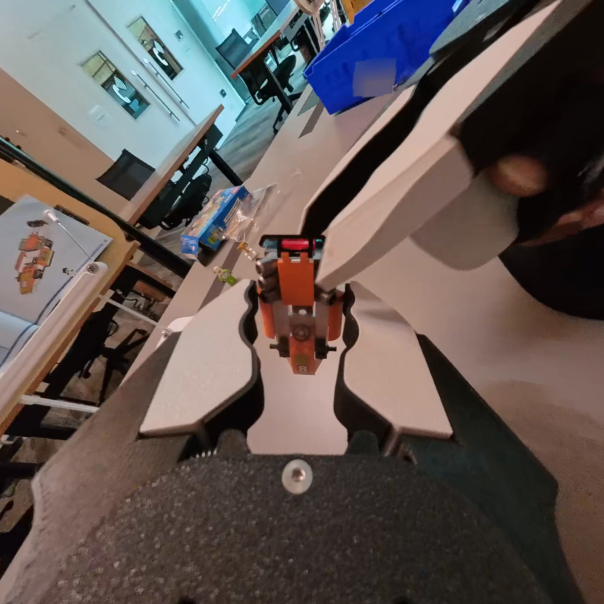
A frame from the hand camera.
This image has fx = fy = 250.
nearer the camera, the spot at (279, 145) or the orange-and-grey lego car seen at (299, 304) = The orange-and-grey lego car seen at (299, 304).
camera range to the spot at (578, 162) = 2.9 inches.
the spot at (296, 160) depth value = 23.2 inches.
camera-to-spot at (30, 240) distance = 12.1 inches.
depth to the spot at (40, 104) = 130.1 inches.
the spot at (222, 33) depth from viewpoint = 186.9 inches.
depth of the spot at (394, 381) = 2.9 inches.
